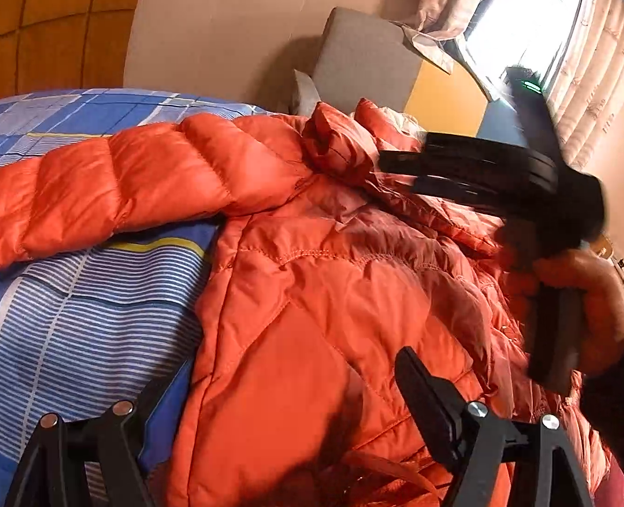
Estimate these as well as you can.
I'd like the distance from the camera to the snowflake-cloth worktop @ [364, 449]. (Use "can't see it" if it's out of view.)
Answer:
can't see it
What's the 3D distance the point at [382, 477] to the point at [346, 218]?
Answer:
Taking depth into account, the point at [382, 477] and the point at [346, 218] are 16.8 cm apart.
i need the depth for the point at [256, 402]
Answer:
From where the picture was taken, the point at [256, 402] is about 9.1 cm away.
